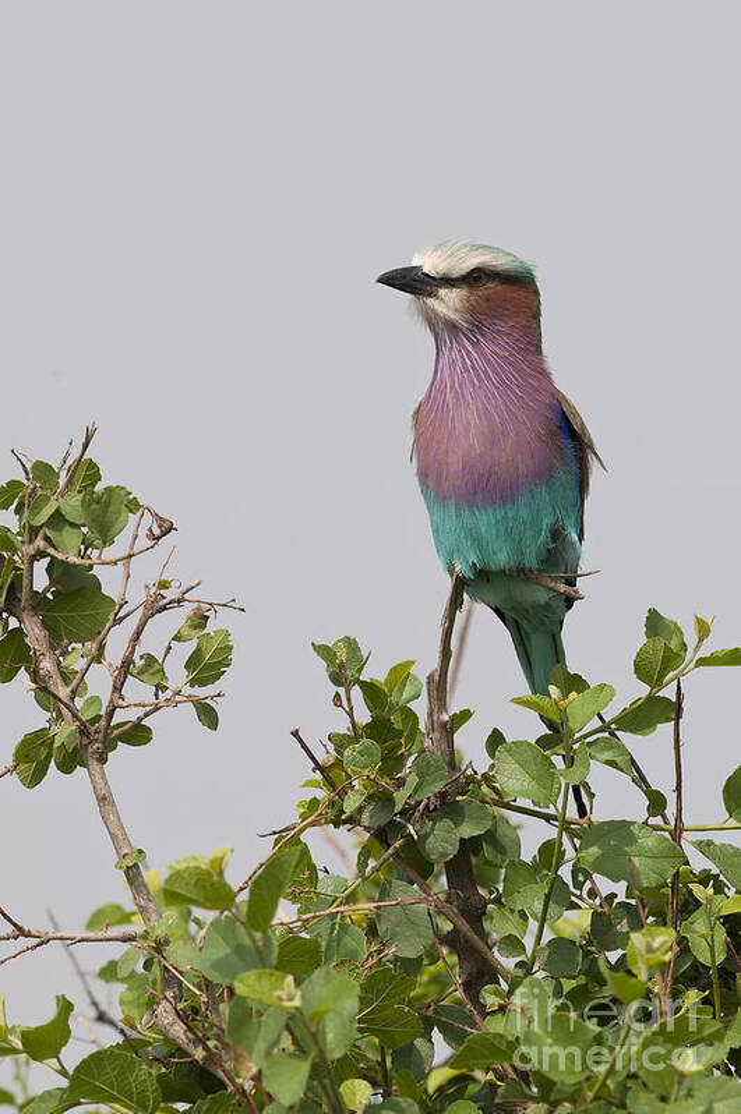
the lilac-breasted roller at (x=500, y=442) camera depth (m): 1.06
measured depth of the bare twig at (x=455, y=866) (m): 0.82
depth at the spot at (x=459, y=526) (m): 1.06
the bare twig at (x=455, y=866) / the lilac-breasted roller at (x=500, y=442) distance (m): 0.30
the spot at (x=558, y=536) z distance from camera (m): 1.08
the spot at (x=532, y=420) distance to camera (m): 1.07
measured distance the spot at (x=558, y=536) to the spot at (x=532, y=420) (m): 0.06
